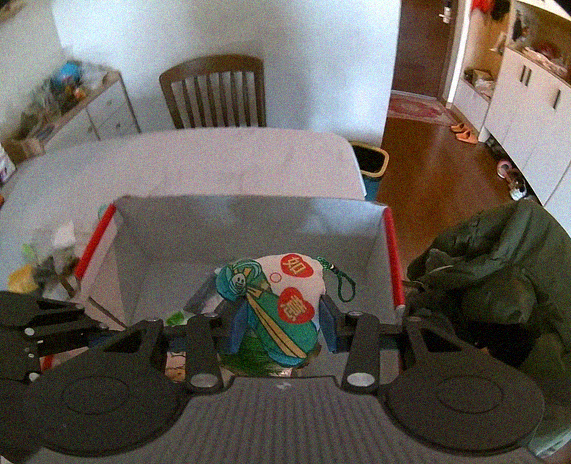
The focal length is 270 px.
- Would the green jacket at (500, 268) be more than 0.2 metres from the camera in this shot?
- yes
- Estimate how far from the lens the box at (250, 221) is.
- Looks like 0.25 metres.
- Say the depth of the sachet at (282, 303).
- Estimated at 0.14 metres.
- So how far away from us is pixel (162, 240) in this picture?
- Looks like 0.29 metres.
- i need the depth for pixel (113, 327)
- Looks like 0.24 metres.
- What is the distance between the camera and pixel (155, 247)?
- The depth is 0.30 metres.
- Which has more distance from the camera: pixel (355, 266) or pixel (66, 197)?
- Probably pixel (66, 197).
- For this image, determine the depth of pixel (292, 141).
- Approximately 0.47 metres.
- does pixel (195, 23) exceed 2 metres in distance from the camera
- no
